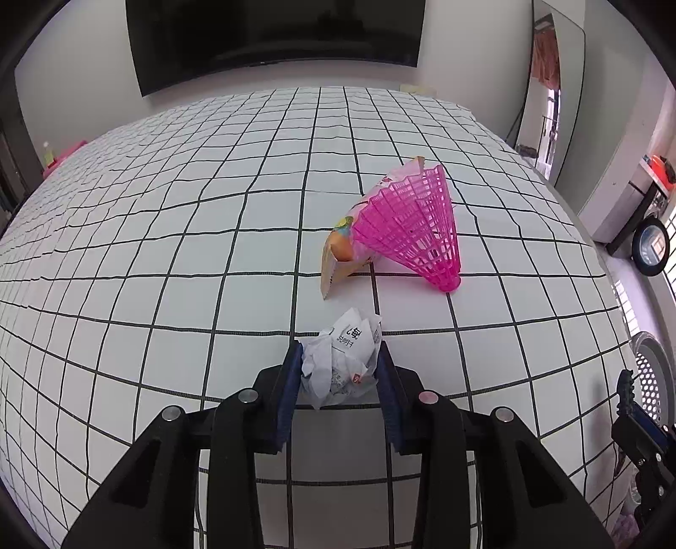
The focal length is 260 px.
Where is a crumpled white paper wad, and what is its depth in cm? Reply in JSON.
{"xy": [344, 359], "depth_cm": 10.7}
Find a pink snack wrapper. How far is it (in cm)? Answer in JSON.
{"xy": [344, 245], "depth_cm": 12.0}
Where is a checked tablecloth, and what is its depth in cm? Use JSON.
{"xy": [169, 254], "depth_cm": 16.5}
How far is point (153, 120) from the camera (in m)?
0.384
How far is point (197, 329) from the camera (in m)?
0.134
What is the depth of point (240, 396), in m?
0.075
